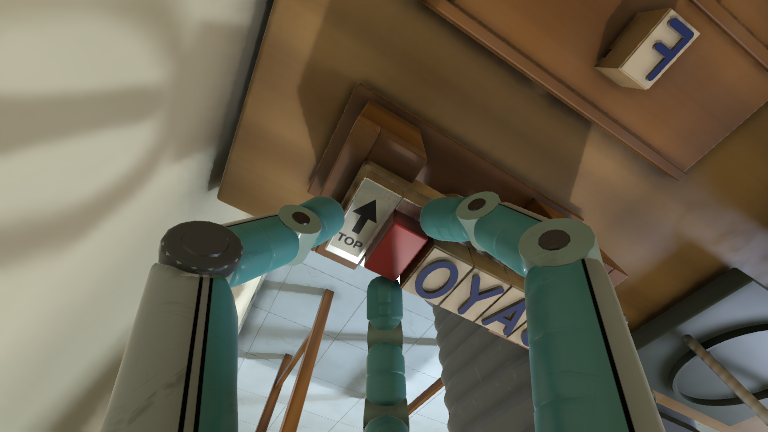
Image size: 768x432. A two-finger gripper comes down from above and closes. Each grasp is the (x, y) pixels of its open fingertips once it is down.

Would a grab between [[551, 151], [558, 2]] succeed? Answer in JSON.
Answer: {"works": false, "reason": "misses"}

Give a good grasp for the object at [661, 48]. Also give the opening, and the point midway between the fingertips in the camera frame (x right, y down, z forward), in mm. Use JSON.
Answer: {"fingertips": [[595, 86], [678, 11]], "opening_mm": 47, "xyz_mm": [140, -92, 161]}

